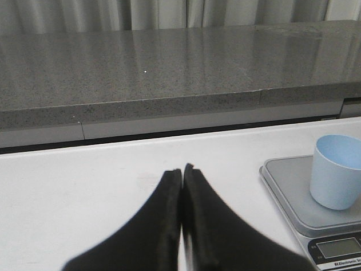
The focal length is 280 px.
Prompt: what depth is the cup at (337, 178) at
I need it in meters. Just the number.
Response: 0.366

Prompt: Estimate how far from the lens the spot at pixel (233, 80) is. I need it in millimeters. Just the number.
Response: 644

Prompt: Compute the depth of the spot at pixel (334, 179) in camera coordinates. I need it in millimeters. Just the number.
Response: 369

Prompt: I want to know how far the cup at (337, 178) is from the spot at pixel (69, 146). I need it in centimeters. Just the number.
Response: 49.5

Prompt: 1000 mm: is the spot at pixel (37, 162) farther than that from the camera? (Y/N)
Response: N

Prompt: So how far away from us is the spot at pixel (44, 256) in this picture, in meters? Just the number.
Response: 0.382

